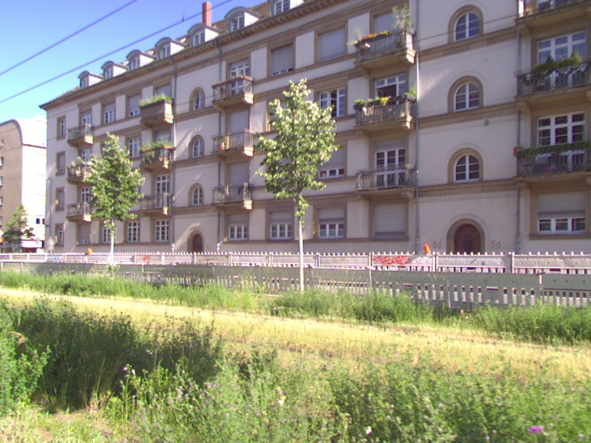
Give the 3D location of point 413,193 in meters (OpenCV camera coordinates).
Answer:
(5.57, -1.27, 26.65)

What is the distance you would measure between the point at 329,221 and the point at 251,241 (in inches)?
227

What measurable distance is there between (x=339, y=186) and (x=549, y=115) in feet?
34.7

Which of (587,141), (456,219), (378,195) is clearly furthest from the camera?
(378,195)

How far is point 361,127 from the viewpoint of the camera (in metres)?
28.0

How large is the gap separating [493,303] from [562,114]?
1287cm

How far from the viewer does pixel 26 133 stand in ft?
246

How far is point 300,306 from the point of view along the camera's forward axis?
13.7 meters

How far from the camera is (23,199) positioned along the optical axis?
240 feet

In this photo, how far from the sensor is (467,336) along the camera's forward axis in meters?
10.7

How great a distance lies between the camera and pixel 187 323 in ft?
38.0

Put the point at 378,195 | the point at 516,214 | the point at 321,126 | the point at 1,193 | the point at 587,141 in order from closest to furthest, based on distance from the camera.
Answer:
the point at 321,126 < the point at 587,141 < the point at 516,214 < the point at 378,195 < the point at 1,193

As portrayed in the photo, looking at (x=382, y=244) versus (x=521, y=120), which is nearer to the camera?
(x=521, y=120)

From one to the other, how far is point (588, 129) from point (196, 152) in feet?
78.1

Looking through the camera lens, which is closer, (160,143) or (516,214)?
(516,214)

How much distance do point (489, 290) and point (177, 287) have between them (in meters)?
11.2

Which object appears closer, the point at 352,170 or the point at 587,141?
the point at 587,141

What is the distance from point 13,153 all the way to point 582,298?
255 feet

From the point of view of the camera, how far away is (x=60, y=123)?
165ft

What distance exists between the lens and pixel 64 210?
161ft

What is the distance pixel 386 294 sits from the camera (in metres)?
14.9

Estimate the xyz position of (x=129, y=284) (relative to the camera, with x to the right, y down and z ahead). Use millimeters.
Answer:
(-6810, 2522, 22732)

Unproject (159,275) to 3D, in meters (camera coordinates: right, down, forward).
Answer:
(-5.27, 2.02, 21.45)
